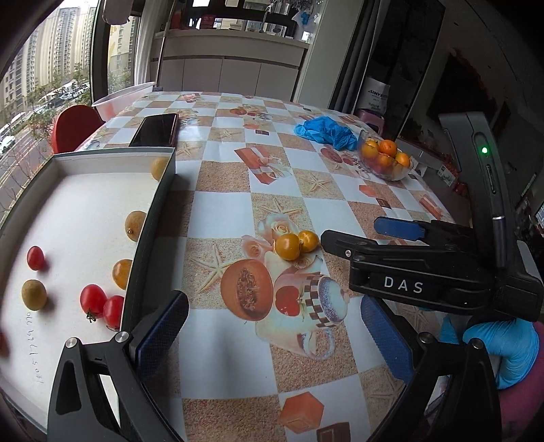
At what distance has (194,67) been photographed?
1094mm

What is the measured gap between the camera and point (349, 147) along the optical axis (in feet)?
1.315

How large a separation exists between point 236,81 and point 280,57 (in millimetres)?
381

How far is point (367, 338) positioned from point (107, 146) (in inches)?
17.24

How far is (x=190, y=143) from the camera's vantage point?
28.9 centimetres

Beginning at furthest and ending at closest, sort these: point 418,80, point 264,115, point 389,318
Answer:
point 418,80 > point 264,115 > point 389,318

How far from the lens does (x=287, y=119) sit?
450mm

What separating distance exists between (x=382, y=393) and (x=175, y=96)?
727 mm

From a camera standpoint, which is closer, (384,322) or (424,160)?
(384,322)

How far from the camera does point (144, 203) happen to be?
0.186 metres

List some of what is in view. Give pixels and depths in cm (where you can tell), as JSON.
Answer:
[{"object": "red chair", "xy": [77, 128]}, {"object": "shallow white tray", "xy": [68, 204]}, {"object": "clear plastic bin", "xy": [122, 99]}, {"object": "yellow tomato", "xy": [121, 274], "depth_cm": 11.8}]

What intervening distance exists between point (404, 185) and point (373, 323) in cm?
38.1

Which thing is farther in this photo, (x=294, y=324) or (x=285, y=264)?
(x=285, y=264)

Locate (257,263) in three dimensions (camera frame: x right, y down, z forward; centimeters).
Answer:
(-1.5, 2.6, 17.6)

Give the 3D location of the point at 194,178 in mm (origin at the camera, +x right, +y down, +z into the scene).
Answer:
(-96, -65, 233)

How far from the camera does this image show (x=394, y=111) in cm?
173.8

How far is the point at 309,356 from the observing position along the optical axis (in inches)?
5.18

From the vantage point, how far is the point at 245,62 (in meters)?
1.144
